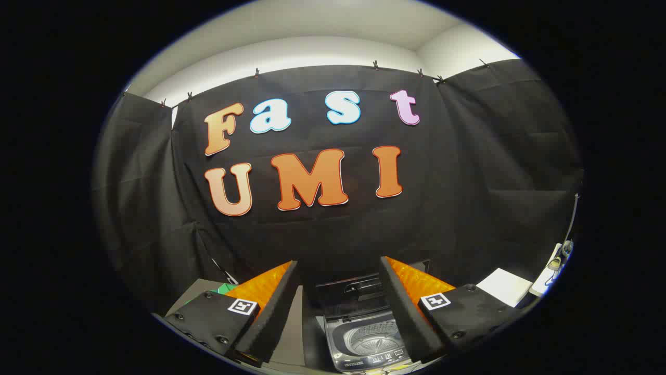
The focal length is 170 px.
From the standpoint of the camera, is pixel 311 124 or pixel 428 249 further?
pixel 428 249

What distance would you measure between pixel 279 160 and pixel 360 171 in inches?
17.08

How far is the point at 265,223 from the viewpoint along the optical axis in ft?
2.79

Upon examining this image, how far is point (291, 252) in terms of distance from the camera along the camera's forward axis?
0.89 m

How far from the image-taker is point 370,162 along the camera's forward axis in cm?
89.0

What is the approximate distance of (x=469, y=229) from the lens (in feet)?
2.92

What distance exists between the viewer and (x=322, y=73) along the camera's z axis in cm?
79.5

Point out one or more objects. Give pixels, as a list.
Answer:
- washing machine [364, 338]
- control strip [380, 359]
- cable [553, 266]

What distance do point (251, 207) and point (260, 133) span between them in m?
0.47

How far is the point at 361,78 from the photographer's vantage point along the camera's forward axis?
32.68 inches

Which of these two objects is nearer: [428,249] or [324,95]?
[324,95]

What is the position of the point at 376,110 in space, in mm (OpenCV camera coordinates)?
(228, -538, 866)

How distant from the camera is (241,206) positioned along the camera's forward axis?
0.82m

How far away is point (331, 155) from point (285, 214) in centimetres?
43.4

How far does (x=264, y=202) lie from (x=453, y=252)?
137.9 cm

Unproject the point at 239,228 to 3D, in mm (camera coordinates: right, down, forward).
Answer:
(-575, 263, 837)

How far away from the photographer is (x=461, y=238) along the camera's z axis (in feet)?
3.09
